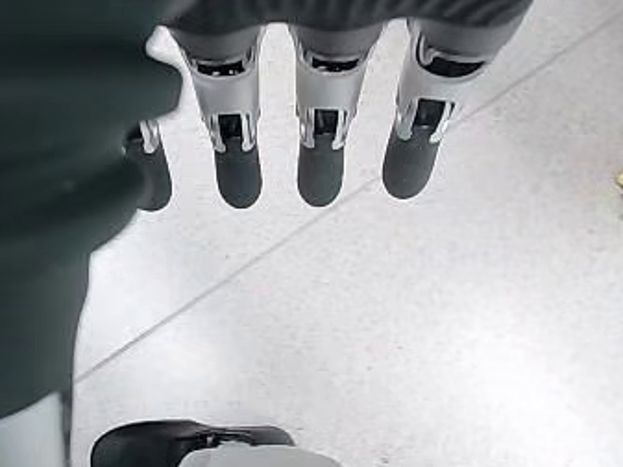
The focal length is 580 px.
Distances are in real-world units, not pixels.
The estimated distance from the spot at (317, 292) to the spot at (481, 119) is 26.1 cm.
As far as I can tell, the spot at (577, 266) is 64.0 cm from the camera.
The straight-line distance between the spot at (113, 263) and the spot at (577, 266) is 47.5 cm.
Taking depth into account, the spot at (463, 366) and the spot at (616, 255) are 20.1 cm apart.
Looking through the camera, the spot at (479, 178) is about 65.8 cm away.
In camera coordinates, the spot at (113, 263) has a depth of 57.3 cm.
